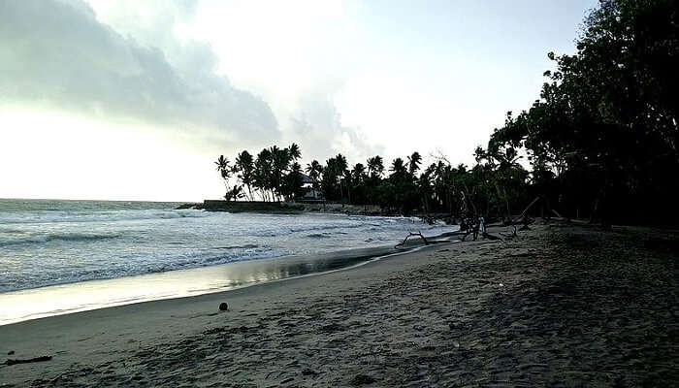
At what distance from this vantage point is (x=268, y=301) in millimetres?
8445

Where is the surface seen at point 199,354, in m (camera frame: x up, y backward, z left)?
(-2.04, -4.94, 1.78)

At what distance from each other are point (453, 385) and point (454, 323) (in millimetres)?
2007

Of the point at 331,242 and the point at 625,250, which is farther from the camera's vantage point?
the point at 331,242

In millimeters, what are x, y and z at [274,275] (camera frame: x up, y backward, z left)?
(-2720, -12906, 2173)

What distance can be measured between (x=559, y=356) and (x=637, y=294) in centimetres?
377

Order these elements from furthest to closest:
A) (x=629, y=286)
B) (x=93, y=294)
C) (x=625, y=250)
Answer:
1. (x=625, y=250)
2. (x=93, y=294)
3. (x=629, y=286)

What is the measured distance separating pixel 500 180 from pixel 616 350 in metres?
36.9

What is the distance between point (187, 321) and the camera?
6.95 m

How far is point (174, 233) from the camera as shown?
2866 centimetres

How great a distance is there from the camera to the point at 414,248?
66.9ft

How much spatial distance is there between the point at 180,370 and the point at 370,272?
8412 mm

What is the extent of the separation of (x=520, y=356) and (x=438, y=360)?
795mm

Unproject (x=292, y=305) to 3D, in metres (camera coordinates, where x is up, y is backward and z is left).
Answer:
(-2.20, -7.70, 0.93)

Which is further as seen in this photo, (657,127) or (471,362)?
(657,127)

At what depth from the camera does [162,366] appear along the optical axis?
4.64 meters

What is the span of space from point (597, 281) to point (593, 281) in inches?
3.3

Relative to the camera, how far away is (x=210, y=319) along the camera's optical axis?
6.98 meters

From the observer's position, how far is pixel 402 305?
267 inches

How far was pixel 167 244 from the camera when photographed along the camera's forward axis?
2231cm

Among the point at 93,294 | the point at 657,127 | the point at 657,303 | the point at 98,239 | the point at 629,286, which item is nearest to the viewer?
the point at 657,303

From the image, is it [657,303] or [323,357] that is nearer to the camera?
[323,357]

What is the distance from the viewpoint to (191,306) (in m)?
8.38
